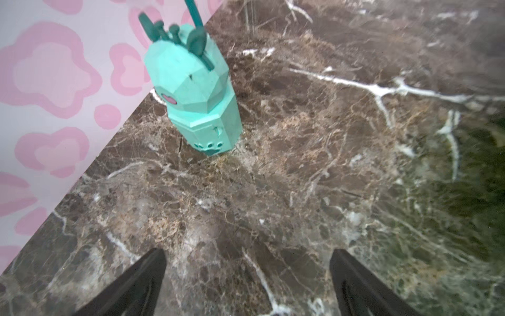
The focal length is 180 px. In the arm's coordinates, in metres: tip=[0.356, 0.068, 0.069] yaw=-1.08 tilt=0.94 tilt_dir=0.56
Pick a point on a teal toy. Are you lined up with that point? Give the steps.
Teal toy: at (196, 90)
Spot straight below the gripper: (254, 255)
Offset right in the image ≈ -0.031 m
Offset up in the image ≈ 0.091 m
Image right, in the arm's axes = (cos(yaw), sin(yaw)) = (cos(-1.08), sin(-1.08)) = (0.471, -0.882)
Image up, in the arm's axes = (-sin(yaw), cos(yaw)) = (0.882, 0.471)
Move = offset right × image right + offset up × image up = -0.031 × (0.471, -0.882) + 0.091 × (0.882, 0.471) = (0.066, 0.070) m
Target = tip + move = (0.356, 0.068) + (0.066, 0.070) = (0.422, 0.138) m
Distance to move = √(0.066² + 0.070²) = 0.096 m
Lined up (within 0.02 m)? 0.096 ≥ 0.02, so no
